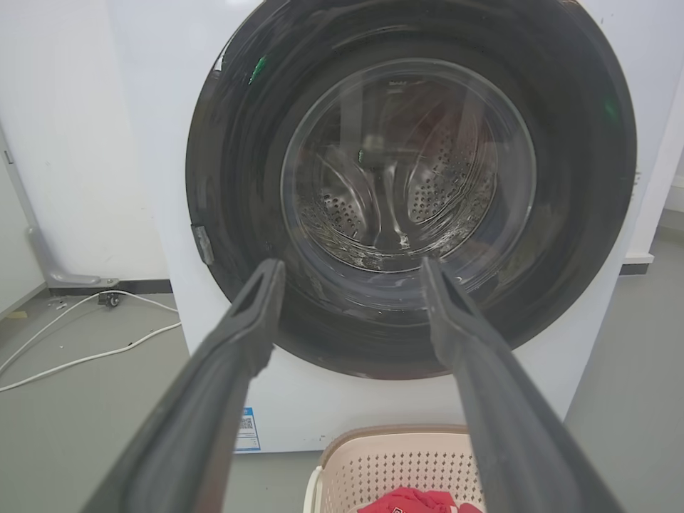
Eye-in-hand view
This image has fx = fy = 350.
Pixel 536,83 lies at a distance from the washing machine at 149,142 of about 0.415m.
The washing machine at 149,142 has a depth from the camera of 0.387m.
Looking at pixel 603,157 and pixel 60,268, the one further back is pixel 60,268.
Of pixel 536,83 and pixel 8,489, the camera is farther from pixel 8,489.
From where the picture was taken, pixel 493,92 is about 0.361m away.
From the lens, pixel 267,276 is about 0.099m away.
